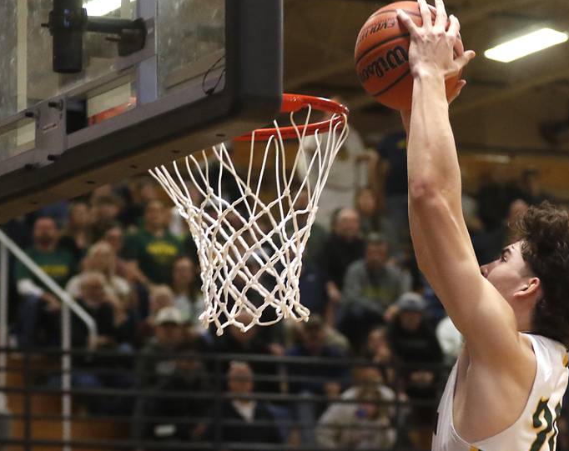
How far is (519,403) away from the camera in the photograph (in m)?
4.50

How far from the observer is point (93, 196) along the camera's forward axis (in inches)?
634

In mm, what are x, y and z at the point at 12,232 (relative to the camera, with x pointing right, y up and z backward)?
(-2047, -50, -15035)

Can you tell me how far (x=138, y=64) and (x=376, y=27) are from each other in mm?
681

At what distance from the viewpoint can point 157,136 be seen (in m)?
4.58

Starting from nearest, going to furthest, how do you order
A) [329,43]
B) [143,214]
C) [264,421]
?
[264,421], [143,214], [329,43]

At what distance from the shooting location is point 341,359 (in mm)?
13411

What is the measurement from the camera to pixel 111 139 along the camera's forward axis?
4.79 meters

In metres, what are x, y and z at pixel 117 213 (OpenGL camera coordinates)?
(-1.35, 0.09, -16.09)

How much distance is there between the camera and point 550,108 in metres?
25.3

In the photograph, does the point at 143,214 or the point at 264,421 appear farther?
the point at 143,214

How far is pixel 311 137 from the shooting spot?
695 cm

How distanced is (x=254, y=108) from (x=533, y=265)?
0.94 m

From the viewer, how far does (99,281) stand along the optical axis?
14.4 meters

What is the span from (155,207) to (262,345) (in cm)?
167

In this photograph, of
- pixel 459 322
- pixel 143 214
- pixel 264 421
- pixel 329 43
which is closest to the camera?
pixel 459 322

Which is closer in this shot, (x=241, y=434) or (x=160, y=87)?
(x=160, y=87)

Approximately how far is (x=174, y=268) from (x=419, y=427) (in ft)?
7.89

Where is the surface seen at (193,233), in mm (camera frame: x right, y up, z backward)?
(-276, -25, -6091)

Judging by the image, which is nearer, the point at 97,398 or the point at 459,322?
the point at 459,322

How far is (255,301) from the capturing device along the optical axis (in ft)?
43.9

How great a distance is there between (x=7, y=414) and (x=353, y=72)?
35.8 feet

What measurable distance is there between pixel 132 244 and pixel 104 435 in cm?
152
